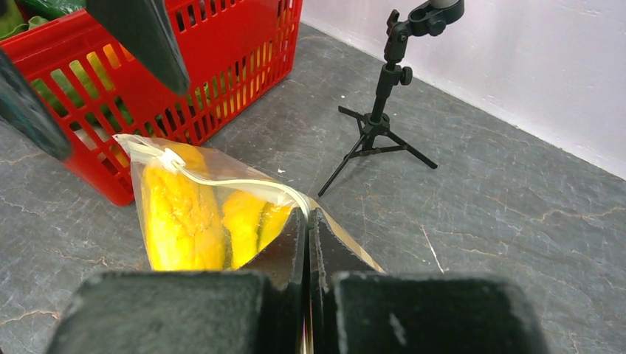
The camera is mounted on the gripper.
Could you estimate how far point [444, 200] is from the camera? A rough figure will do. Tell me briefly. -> 45 cm, roughly.
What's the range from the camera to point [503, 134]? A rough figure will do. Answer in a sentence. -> It's 54 cm away.
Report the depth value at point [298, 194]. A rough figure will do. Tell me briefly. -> Estimated at 14 cm.
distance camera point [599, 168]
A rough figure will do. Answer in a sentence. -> I'd say 50 cm.
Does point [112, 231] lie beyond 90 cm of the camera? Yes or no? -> no
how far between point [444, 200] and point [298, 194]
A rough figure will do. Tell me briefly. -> Straight line: 36 cm.
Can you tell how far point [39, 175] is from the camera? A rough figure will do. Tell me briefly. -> About 44 cm.
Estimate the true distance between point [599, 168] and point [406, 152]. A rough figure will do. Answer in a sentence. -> It's about 31 cm.
